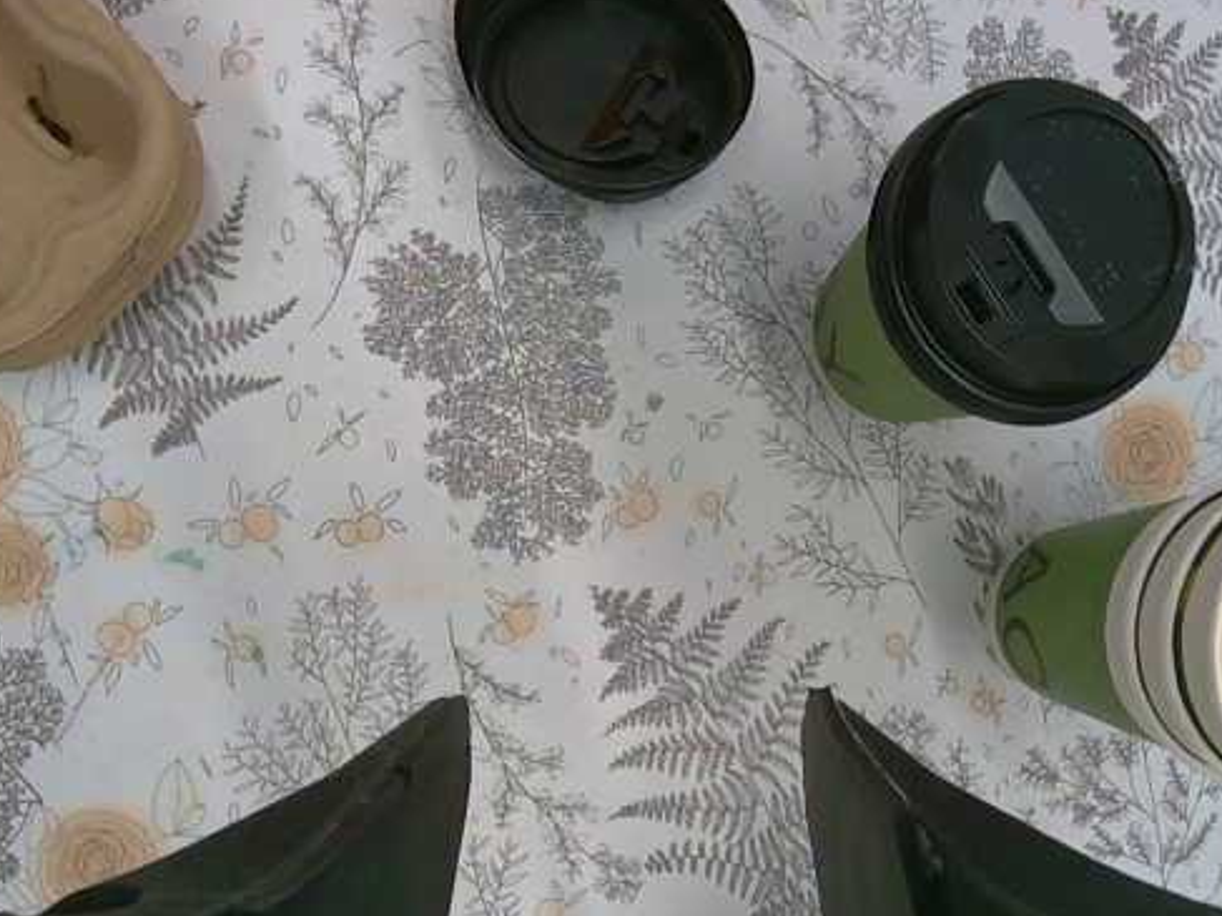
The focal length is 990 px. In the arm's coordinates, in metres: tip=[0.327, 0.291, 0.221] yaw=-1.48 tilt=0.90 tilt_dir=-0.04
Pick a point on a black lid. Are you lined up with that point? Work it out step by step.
Black lid: at (1032, 237)
Spot straight below the gripper: (553, 656)
Gap right in the picture ≈ 0.115 m
Gap up in the picture ≈ 0.112 m
Picture right, in the arm's axes = (cos(yaw), sin(yaw)) = (cos(-1.48), sin(-1.48)) = (0.091, -0.996)
Picture up, in the arm's axes = (-sin(yaw), cos(yaw)) = (0.996, 0.091)
Move = gap right × picture right + gap up × picture up = 0.115 × (0.091, -0.996) + 0.112 × (0.996, 0.091) = (0.122, -0.104) m
Goal = tip + move = (0.327, 0.291) + (0.122, -0.104) = (0.449, 0.187) m
Length of the move = √(0.122² + (-0.104)²) = 0.160 m
Lined up (within 0.02 m)? 0.160 ≥ 0.02, so no
